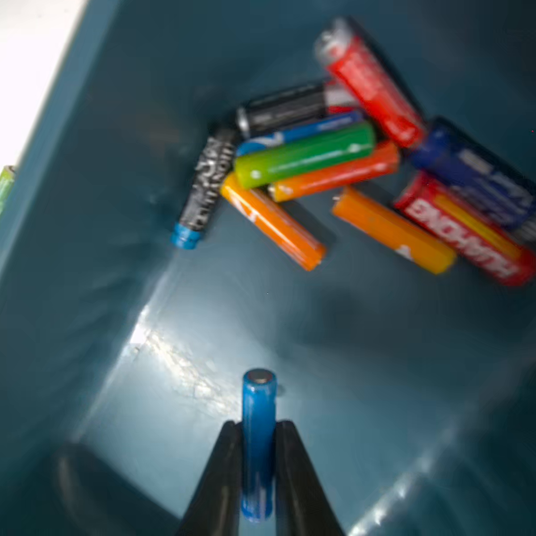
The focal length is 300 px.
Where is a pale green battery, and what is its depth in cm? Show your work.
Pixel: (335, 148)
Edge pixels: (236, 175), (374, 136)
Size in the image = √((374 − 236)² + (175 − 136)²) = 143 px
Physical size ≈ 4.5 cm
Depth = focal length × physical size / size in the image = 300 × 4.5 / 143 = 9.4 cm
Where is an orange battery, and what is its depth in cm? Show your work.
Pixel: (251, 202)
Edge pixels: (224, 179), (320, 262)
Size in the image = √((320 − 224)² + (262 − 179)²) = 127 px
Physical size ≈ 4.3 cm
Depth = focal length × physical size / size in the image = 300 × 4.3 / 127 = 10.2 cm
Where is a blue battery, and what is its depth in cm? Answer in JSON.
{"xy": [466, 166], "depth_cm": 9.5}
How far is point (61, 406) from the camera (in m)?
0.124
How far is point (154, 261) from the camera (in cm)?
12.1
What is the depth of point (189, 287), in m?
0.123
